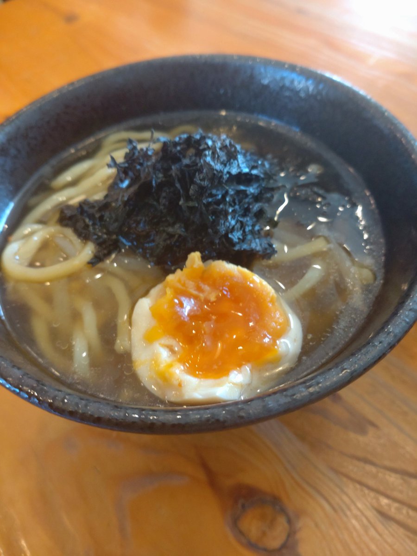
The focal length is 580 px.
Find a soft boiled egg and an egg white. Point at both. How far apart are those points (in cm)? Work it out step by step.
Soft boiled egg: pixel (211, 334), depth: about 17.1 cm
Egg white: pixel (197, 384), depth: about 16.4 cm
Offset in the image plane: about 1.4 cm
Depth offset = 17.1 - 16.4 = 0.7 cm
Straight-line distance = sqrt(offset in the image plane^2 + depth offset^2) = sqrt(1.4^2 + 0.7^2) = 1.6 cm
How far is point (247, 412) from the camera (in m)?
0.141
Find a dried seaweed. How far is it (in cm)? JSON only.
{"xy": [183, 203], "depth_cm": 19.4}
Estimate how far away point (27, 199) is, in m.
0.223
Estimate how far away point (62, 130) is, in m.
0.233
